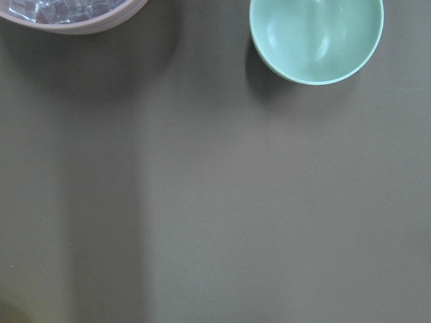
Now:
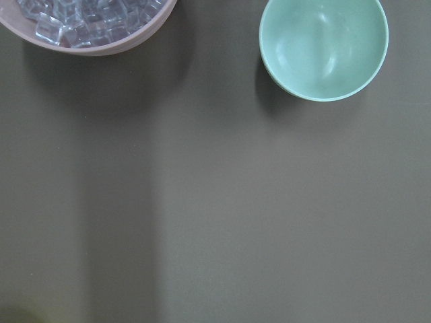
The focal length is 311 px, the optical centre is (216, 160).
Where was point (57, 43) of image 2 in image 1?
[33, 20]
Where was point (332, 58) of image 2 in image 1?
[325, 40]
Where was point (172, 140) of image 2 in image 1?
[159, 126]
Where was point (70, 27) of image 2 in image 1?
[47, 4]
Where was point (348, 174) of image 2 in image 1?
[340, 161]
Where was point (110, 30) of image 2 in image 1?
[90, 7]
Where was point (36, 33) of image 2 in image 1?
[10, 8]
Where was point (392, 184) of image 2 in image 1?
[384, 170]
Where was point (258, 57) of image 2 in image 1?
[249, 39]
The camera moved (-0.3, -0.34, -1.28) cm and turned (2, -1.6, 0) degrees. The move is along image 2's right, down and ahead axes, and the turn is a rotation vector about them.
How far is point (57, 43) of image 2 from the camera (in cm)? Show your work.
Same point in image 1: (33, 20)
Lens distortion: small
Without the rotation = (33, 20) rotated by (-2, 1.6, 0) degrees = (47, 35)
Disparity in x = 47 - 57 = -10 px
Pixels from centre = 47 - 216 = -169 px
Depth = (focal length × move right - pixels from centre × move ahead) / disparity = (311 × (-0.3) - (-169) × (-1.28)) / (-10) = (-93.3 - 216.32) / (-10) = -309.62 / (-10) = 31.0 cm
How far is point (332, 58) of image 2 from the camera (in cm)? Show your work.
Same point in image 1: (325, 40)
Lens distortion: small
Without the rotation = (325, 40) rotated by (-2, 1.6, 0) degrees = (333, 51)
Disparity in y = 51 - 58 = -7 px, too small to triangulate
Estimated depth ≈ 37.0 cm
